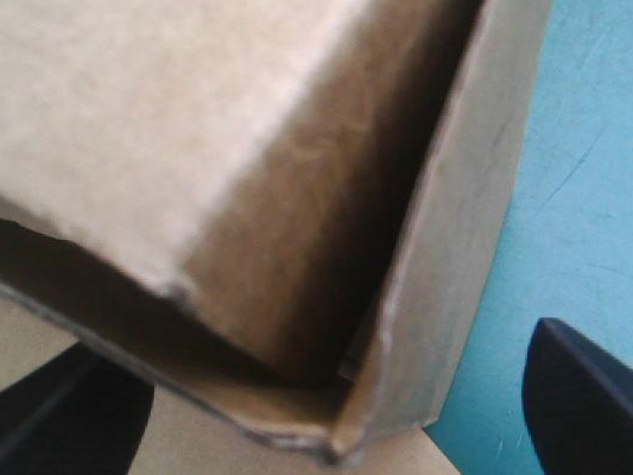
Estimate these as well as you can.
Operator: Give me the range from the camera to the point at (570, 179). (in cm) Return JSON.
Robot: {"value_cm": 24}
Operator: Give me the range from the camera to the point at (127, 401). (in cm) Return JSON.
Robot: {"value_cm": 11}
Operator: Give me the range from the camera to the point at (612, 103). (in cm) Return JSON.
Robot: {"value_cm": 25}
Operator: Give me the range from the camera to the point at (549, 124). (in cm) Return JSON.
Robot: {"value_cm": 25}
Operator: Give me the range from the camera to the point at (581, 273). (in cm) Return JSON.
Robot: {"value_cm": 23}
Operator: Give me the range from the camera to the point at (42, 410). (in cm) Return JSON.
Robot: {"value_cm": 8}
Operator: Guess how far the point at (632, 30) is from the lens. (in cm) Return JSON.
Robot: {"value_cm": 25}
